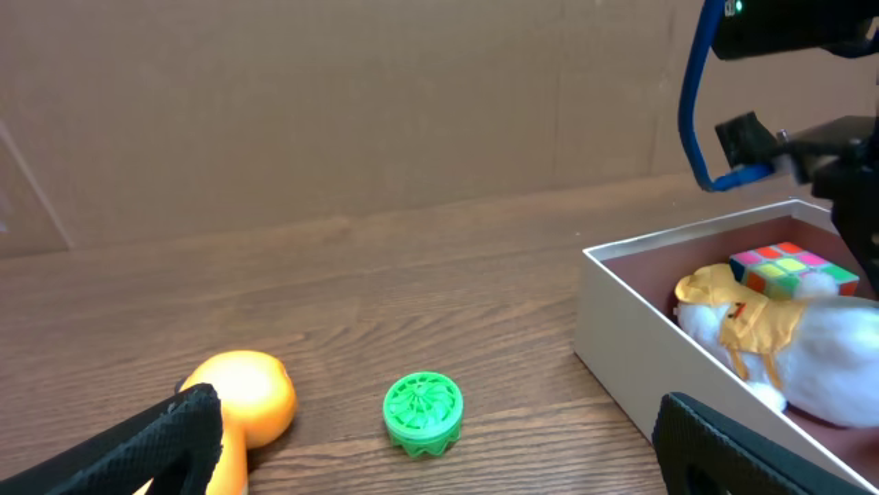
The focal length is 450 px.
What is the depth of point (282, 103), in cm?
51.9
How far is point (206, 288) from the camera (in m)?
0.469
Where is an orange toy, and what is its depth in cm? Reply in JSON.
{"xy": [245, 373], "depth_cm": 27.2}
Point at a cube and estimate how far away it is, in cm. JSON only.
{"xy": [771, 267], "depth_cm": 32.3}
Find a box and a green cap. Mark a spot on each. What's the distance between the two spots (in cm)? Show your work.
Box: pixel (642, 356), depth ≈ 26.1 cm
Green cap: pixel (422, 399), depth ≈ 28.4 cm
Offset in the image plane ≈ 13.4 cm
Depth offset = 28.4 - 26.1 = 2.3 cm
Total distance = √(offset in the image plane² + depth offset²) = √(13.4² + 2.3²) = 13.6 cm
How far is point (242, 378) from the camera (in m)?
0.268
